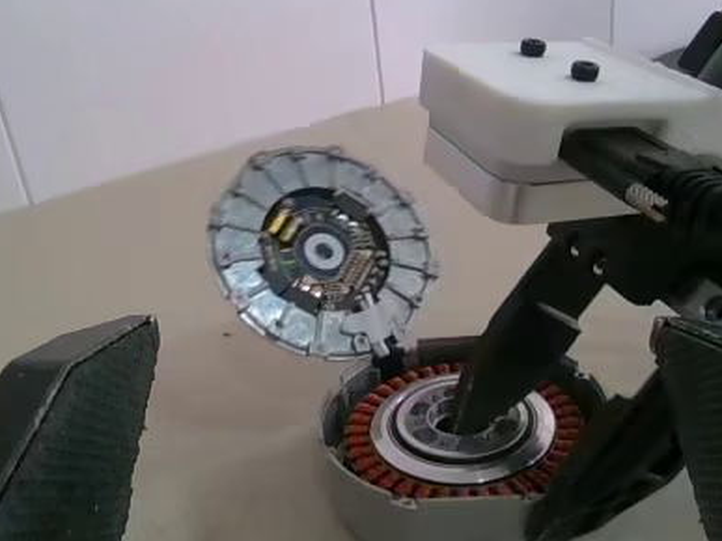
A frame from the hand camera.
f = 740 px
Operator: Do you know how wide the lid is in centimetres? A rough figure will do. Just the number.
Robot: 8
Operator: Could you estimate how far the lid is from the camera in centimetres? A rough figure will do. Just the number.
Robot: 25
